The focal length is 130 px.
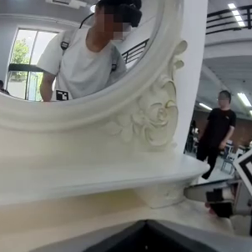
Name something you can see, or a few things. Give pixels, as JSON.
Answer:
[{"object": "oval mirror", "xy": [69, 30]}]

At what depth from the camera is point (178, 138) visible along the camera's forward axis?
0.475 m

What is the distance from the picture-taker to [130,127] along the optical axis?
0.306m

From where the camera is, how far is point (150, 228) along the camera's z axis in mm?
73

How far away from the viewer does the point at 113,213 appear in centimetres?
22.0

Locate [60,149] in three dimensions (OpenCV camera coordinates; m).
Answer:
(-0.132, 0.041, 0.240)

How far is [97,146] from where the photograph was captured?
275 mm

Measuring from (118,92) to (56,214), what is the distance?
278 millimetres

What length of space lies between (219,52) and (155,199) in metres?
3.138

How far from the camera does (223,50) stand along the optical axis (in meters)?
2.057

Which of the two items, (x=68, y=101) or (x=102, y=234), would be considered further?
(x=68, y=101)

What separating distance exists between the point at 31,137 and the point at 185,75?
48.0cm

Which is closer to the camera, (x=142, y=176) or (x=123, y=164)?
(x=142, y=176)

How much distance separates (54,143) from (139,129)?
0.639 ft

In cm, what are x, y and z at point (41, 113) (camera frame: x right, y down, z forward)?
(-15.0, -2.7, 21.2)

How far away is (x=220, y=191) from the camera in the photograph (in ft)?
0.571

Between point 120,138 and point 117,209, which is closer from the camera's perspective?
point 117,209

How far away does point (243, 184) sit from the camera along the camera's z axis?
141 millimetres
